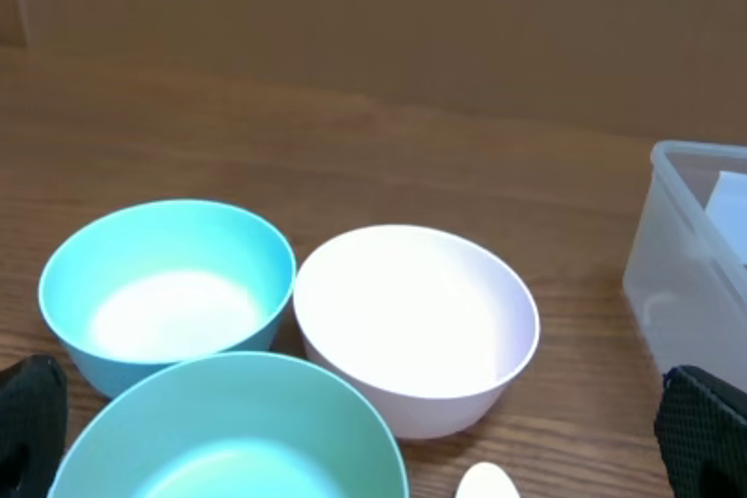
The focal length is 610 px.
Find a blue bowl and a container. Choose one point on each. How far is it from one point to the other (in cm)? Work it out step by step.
Blue bowl: pixel (166, 281), depth: about 34.7 cm
Container: pixel (417, 318), depth: about 34.1 cm
Difference across the image: about 14.5 cm
Depth difference = 34.7 - 34.1 = 0.6 cm
Distance = sqrt(difference across the image^2 + depth difference^2) = sqrt(14.5^2 + 0.6^2) = 14.5 cm
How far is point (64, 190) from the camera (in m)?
0.424
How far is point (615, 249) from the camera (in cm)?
42.9
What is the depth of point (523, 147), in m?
0.552
